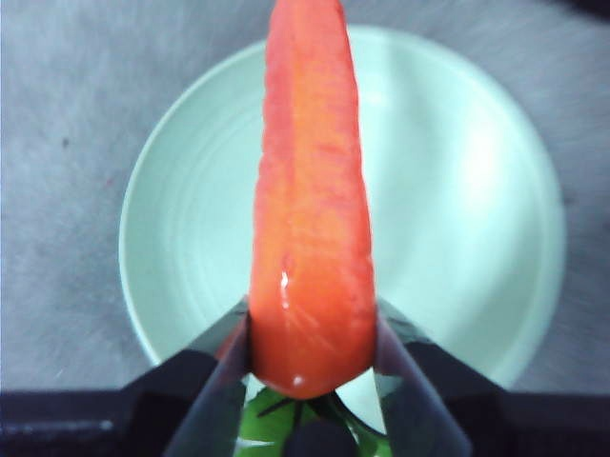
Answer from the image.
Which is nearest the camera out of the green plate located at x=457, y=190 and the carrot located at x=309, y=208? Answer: The carrot
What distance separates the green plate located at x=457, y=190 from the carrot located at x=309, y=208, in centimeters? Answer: About 12.3 centimeters
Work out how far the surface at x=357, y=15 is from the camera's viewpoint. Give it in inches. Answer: About 10.3 inches
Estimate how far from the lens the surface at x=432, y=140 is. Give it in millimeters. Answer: About 229 millimeters
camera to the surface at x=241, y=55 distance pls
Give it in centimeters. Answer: About 25.7 centimeters
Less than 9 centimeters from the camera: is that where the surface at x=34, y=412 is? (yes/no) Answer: Yes
